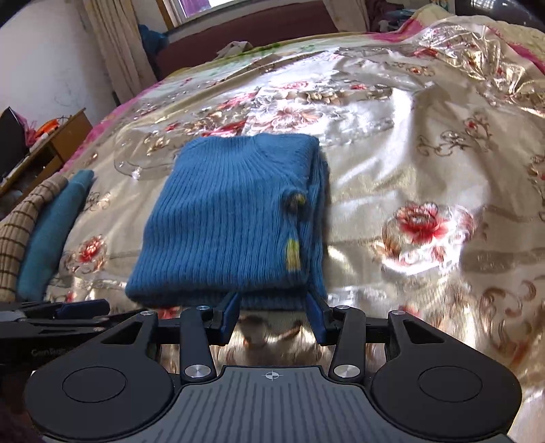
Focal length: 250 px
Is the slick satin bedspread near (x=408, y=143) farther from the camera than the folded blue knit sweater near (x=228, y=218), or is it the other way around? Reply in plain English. The slick satin bedspread sits farther back.
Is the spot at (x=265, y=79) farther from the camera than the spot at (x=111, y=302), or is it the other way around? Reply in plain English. The spot at (x=265, y=79) sits farther back.
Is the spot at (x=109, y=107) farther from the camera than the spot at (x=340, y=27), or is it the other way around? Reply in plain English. The spot at (x=109, y=107) sits farther back.
